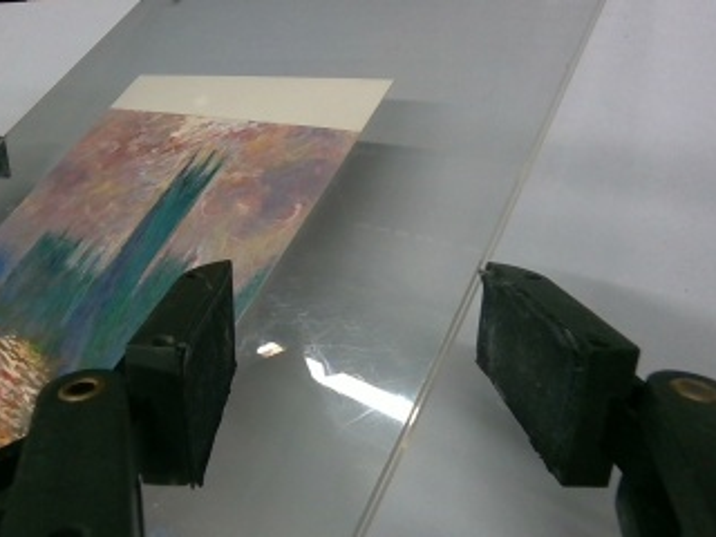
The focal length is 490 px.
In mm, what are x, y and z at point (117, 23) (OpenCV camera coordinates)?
(-156, -160, 302)

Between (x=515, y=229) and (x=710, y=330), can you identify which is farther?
(x=515, y=229)

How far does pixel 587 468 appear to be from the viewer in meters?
0.074

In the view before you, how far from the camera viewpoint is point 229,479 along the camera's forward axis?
0.426 feet

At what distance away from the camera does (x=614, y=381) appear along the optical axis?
0.070 meters

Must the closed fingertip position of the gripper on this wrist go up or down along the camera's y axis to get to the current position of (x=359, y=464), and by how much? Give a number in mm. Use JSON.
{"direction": "down", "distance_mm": 46}

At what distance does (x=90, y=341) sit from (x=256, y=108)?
91mm

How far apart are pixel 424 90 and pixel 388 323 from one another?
87 mm

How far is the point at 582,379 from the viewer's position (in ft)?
0.229

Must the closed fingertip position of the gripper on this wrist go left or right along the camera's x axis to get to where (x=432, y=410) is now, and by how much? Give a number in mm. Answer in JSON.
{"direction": "right", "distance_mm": 20}

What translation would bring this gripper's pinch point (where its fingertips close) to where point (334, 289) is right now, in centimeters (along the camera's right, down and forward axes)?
(-0.7, 0.0, 4.3)

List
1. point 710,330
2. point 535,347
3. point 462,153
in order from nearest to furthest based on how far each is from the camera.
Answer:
point 535,347 → point 710,330 → point 462,153

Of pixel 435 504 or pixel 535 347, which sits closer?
pixel 535 347

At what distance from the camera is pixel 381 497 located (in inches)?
4.92

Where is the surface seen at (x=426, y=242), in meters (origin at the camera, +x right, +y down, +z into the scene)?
(0.020, -0.008, 0.151)

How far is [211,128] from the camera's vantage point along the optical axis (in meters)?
0.164

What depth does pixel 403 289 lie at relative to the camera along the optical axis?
147 millimetres

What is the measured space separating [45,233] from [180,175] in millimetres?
55

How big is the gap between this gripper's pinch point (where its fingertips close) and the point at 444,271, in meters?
0.041

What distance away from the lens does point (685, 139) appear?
133 millimetres

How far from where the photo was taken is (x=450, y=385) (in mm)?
130

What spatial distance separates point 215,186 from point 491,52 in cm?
10.5

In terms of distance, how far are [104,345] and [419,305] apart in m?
0.084

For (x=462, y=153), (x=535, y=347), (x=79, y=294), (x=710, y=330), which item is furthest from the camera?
(x=462, y=153)

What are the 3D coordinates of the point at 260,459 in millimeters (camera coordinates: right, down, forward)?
(-26, 51, 129)

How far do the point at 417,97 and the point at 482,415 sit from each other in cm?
11.1
